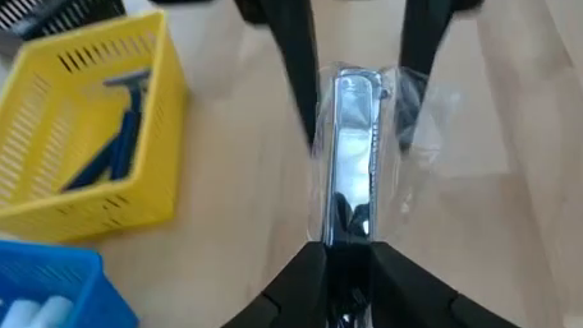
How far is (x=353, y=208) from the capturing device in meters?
0.105

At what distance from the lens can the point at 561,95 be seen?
0.802 ft

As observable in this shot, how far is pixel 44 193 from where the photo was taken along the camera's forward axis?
0.275 m

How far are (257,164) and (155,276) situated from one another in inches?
3.61

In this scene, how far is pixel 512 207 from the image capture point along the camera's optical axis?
0.689 feet

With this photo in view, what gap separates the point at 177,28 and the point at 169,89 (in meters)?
0.131

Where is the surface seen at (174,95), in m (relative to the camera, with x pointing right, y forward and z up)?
(-0.079, 0.290, 0.047)

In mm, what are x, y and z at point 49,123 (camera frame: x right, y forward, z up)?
(-170, 299, 28)

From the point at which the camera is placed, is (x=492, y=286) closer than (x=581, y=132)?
Yes

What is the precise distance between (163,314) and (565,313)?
0.199m

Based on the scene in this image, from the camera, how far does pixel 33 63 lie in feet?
0.990

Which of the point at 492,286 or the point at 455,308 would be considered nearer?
the point at 455,308

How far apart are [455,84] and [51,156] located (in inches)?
10.89

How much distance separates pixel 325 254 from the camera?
9.7 cm

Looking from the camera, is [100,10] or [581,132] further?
[100,10]

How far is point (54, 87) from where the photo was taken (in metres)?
0.312

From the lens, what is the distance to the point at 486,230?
20.6 centimetres

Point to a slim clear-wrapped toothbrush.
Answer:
(344,162)
